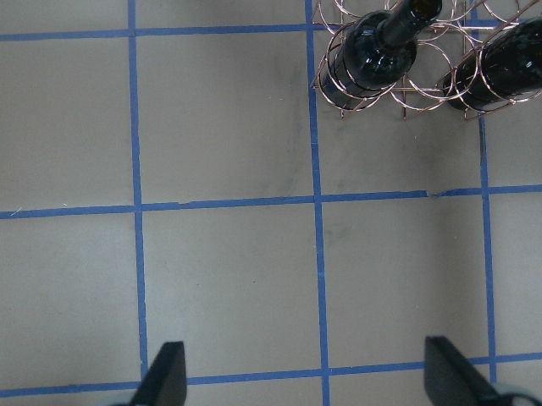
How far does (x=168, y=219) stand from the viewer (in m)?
0.529

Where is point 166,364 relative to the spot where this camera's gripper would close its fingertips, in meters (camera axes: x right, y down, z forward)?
(-0.046, -0.007, -0.035)

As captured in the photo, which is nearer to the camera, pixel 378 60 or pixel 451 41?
pixel 378 60

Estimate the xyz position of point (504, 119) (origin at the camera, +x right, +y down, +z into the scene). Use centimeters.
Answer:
(32.3, -11.5, 55.2)

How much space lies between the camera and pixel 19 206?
52.0 cm

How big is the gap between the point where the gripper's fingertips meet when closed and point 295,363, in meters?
0.409

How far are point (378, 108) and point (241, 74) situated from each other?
195mm

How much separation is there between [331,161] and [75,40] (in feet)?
1.255

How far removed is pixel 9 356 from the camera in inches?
20.37

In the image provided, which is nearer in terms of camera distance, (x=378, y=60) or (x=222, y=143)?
(x=378, y=60)

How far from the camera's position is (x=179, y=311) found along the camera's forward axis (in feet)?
1.733

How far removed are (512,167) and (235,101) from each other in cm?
40.0

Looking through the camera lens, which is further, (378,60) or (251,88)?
(251,88)

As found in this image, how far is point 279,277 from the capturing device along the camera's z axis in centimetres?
53.5

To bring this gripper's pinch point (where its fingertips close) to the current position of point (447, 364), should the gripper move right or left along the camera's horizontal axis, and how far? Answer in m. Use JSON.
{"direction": "right", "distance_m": 0.044}

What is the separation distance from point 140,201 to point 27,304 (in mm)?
202

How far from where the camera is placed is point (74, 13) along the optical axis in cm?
52.5

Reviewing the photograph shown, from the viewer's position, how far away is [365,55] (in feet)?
1.256

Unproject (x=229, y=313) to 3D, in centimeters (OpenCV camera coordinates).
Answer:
(-6.3, 15.4, 53.1)

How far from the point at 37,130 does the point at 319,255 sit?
41.5 cm

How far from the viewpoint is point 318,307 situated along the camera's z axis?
53.7 cm

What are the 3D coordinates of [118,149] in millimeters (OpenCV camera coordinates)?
(-212, -69, 526)

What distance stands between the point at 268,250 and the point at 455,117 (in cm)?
32.1

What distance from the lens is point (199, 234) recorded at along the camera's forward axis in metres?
0.530

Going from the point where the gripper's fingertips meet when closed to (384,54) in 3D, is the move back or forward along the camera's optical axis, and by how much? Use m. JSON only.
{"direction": "forward", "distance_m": 0.216}
